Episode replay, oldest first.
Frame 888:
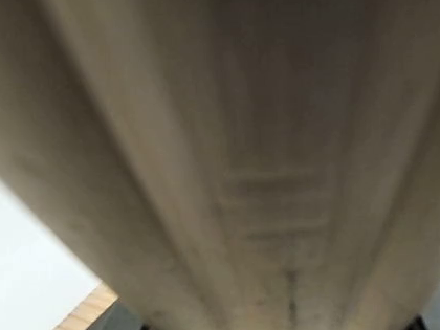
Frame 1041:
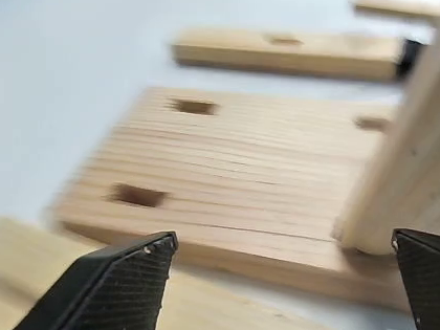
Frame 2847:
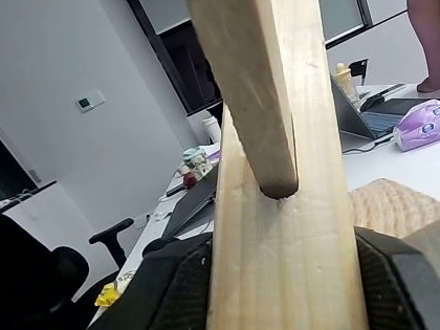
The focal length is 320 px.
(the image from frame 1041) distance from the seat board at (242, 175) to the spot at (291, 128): 5.1 centimeters.
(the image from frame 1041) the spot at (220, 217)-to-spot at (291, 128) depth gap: 4.0 centimeters.
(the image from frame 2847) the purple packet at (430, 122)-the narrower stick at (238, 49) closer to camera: The narrower stick.
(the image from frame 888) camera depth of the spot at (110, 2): 3.0 centimeters.
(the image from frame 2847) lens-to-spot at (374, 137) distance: 83.5 centimeters.
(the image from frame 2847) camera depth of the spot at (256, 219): 8.8 centimeters.
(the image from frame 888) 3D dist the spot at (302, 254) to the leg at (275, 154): 1.6 centimeters.
